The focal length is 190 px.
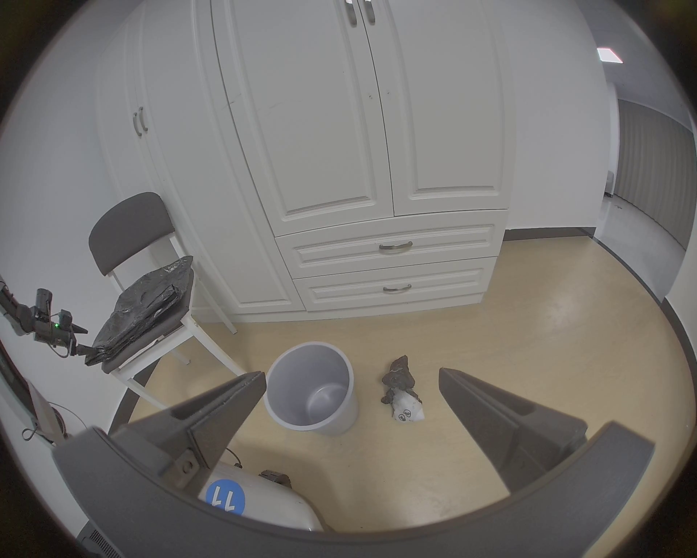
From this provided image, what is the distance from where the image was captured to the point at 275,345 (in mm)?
808

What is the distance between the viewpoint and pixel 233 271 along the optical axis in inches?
28.40

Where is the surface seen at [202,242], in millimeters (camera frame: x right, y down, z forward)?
(-588, -151, 632)

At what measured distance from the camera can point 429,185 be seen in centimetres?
48.1

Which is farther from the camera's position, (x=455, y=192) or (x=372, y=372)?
(x=372, y=372)

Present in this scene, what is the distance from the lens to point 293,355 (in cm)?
49.3

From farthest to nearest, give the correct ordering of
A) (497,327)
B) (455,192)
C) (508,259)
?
(508,259) → (497,327) → (455,192)

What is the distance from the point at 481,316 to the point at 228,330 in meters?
1.29

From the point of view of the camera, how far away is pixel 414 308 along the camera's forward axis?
2.622ft

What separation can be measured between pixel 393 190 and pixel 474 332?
24.66 inches

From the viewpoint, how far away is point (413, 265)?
651 millimetres

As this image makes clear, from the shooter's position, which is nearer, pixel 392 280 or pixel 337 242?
pixel 337 242

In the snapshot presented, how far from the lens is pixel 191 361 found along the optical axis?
0.78 metres

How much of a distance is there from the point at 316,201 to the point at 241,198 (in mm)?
251

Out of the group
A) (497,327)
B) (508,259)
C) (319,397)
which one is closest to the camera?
(319,397)

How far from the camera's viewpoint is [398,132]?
402mm

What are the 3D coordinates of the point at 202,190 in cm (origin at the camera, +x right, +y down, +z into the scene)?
(-49.7, -30.5, 50.3)

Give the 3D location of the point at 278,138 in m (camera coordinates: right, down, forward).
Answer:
(-0.190, -0.384, 0.420)

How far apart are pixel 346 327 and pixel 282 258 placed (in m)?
0.40

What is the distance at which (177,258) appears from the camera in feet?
2.24

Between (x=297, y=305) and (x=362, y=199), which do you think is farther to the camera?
(x=297, y=305)

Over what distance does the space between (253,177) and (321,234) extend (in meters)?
0.28

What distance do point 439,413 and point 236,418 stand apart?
0.64m
